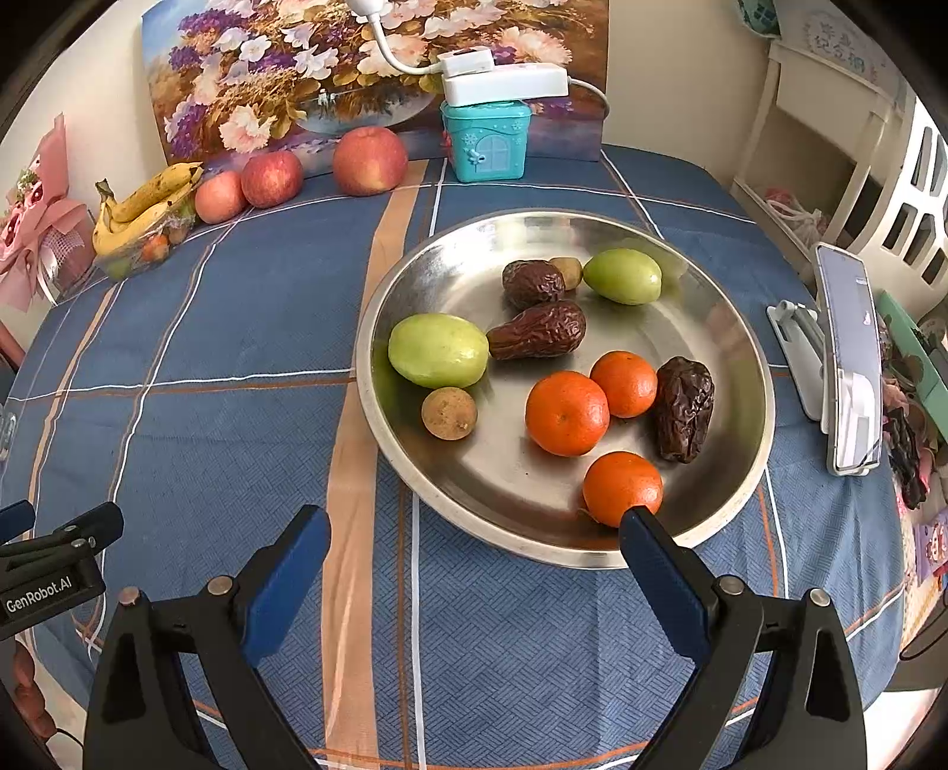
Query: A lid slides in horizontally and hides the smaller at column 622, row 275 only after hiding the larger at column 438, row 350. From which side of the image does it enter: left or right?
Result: left
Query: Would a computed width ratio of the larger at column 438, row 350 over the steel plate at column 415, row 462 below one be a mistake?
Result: no
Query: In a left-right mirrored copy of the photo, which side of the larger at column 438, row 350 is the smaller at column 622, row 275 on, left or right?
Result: left
